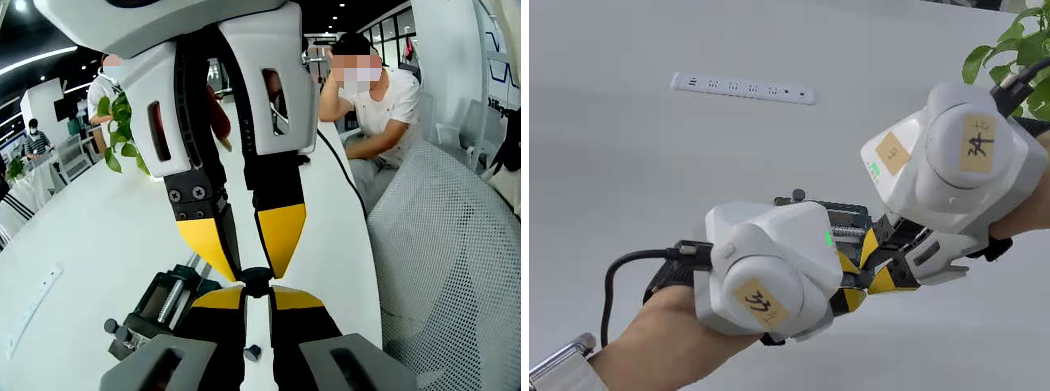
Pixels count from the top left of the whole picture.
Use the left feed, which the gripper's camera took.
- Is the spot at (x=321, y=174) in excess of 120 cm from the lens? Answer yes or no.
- no
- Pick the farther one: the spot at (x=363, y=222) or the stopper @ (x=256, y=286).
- the spot at (x=363, y=222)
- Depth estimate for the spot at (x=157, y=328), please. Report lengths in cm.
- Maybe 16.9 cm.
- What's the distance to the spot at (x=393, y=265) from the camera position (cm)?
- 24.0 cm or so.
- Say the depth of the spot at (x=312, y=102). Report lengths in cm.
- 7.3 cm from the camera.
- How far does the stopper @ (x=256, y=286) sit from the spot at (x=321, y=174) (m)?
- Estimated: 0.405 m.
